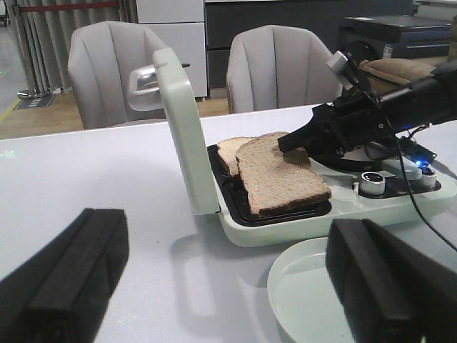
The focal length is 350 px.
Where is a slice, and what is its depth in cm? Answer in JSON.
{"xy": [281, 182], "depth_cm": 47.6}
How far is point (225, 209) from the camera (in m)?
0.46
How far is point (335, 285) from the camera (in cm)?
10.5
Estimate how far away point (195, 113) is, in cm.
32.5
